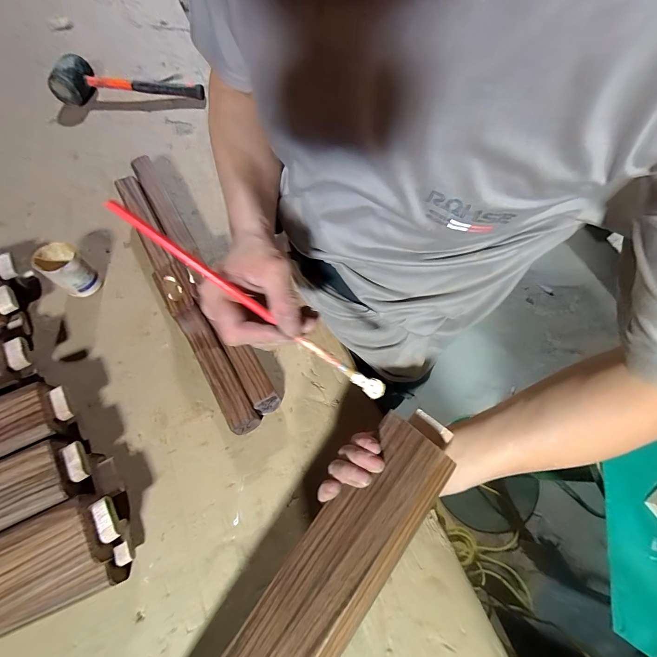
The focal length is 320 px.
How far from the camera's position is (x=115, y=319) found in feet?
1.870

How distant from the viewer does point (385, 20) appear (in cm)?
15.5

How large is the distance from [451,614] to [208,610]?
0.975 feet

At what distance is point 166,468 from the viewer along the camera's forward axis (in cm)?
46.5

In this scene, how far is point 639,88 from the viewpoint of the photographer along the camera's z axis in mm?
142

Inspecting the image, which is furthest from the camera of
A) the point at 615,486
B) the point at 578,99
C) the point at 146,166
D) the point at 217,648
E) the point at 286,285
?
the point at 146,166

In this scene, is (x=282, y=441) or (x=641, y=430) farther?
(x=282, y=441)

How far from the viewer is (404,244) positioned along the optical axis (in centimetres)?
31.1

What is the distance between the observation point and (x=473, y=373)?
1361mm

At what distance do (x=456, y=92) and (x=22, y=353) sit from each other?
2.031 feet

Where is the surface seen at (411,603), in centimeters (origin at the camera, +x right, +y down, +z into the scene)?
(10.2, 33.8, 39.6)

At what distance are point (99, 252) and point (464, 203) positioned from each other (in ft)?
2.240

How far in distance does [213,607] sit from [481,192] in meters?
0.532

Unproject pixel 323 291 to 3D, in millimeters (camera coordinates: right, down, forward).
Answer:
(-7, -46, 405)

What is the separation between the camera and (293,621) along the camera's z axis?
285 mm

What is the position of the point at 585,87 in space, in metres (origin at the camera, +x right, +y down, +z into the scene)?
(0.118, -0.111, 0.148)

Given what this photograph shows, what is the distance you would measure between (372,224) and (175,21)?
1.280m

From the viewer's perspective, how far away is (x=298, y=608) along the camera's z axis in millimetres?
290

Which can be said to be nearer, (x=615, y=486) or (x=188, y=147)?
(x=615, y=486)

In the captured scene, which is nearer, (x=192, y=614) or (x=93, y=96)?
(x=192, y=614)

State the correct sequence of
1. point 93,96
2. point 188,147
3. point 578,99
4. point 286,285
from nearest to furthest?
point 578,99
point 286,285
point 188,147
point 93,96

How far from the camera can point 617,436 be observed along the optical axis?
27.5cm

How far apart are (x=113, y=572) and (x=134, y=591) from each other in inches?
1.73
